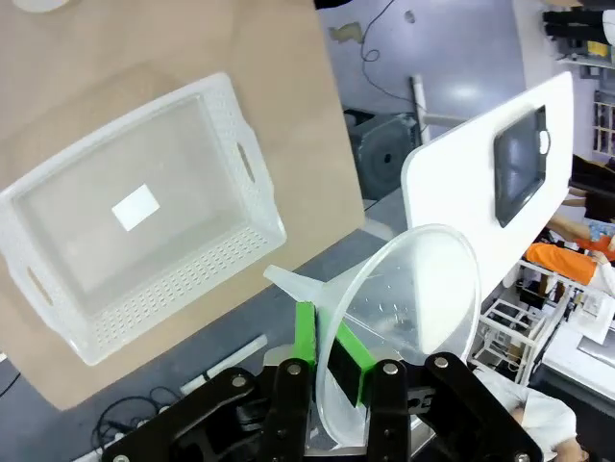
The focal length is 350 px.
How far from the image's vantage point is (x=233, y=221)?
0.462 metres

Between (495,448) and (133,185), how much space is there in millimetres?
414

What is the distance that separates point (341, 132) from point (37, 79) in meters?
0.431

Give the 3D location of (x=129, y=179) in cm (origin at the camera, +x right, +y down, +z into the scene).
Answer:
(-21.1, -6.7, 36.8)

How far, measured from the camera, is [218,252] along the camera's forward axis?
439 mm

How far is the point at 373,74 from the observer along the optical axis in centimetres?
159.8

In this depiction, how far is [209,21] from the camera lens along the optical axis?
1.178 ft

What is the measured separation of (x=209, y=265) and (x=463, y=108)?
224.9 centimetres

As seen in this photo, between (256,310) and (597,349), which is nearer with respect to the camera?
(256,310)

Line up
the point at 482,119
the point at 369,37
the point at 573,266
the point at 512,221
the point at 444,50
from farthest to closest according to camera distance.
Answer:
the point at 573,266, the point at 444,50, the point at 369,37, the point at 512,221, the point at 482,119

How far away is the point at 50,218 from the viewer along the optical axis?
32.3 centimetres

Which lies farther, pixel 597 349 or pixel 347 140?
pixel 597 349

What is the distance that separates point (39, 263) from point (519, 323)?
375.3 centimetres

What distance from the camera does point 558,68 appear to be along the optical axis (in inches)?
117.94

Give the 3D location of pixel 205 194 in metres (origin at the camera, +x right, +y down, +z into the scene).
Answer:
(-0.132, -0.053, 0.429)

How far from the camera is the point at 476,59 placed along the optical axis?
204.6cm

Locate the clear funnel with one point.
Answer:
(413, 290)

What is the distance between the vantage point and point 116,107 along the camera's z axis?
1.097 ft
